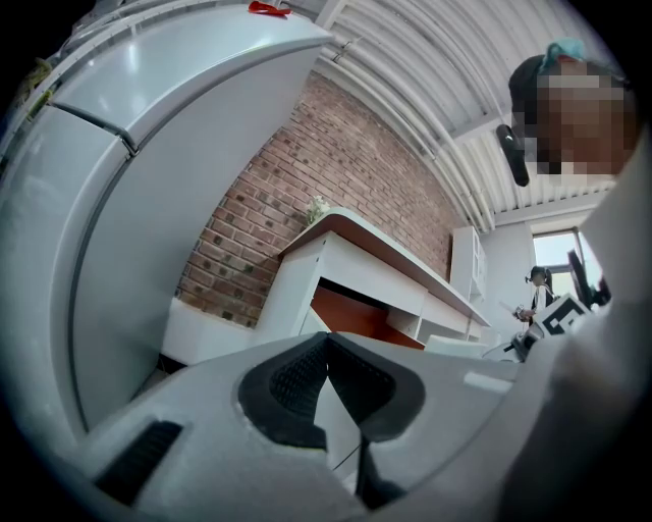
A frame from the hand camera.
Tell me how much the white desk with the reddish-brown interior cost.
Can't tell from the photo.

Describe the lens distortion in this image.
Strong fisheye distortion with dark corners.

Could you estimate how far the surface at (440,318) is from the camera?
approx. 41.7 centimetres

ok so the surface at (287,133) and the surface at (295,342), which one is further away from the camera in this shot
the surface at (287,133)

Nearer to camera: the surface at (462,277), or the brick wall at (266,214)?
the brick wall at (266,214)

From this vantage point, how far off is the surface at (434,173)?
approx. 171.1 centimetres

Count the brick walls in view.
One.

